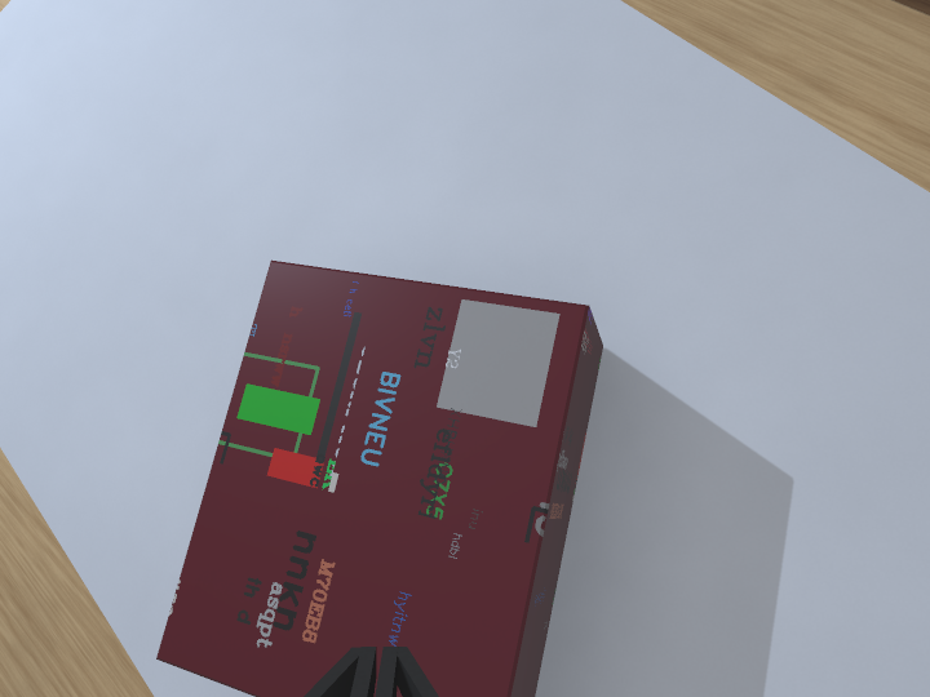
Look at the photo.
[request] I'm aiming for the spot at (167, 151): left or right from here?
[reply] Left, no doubt.
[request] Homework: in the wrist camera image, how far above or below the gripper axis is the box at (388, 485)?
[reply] That's 0.1 centimeters up, gripper frame.
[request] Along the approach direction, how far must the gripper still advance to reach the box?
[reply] Around 6.9 centimeters forward.
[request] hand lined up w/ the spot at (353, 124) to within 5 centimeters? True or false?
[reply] False
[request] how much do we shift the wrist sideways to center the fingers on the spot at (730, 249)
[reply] Looks like 9.9 centimeters to the right.
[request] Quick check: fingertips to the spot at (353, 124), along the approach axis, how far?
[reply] Looks like 17.6 centimeters.
